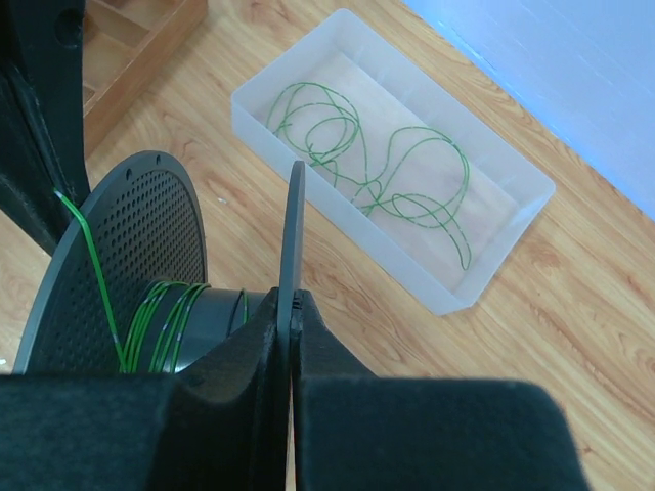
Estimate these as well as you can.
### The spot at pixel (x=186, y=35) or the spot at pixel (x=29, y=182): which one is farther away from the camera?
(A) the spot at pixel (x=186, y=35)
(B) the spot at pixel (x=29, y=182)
(A) the spot at pixel (x=186, y=35)

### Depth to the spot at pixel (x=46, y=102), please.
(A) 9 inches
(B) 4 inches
(B) 4 inches

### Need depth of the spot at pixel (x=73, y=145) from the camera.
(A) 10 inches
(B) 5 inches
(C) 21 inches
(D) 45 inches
(B) 5 inches

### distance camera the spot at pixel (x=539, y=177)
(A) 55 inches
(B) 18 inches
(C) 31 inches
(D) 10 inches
(B) 18 inches

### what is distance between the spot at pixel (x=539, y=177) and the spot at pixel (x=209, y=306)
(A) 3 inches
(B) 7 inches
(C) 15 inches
(C) 15 inches

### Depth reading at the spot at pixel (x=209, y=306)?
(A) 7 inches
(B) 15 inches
(A) 7 inches

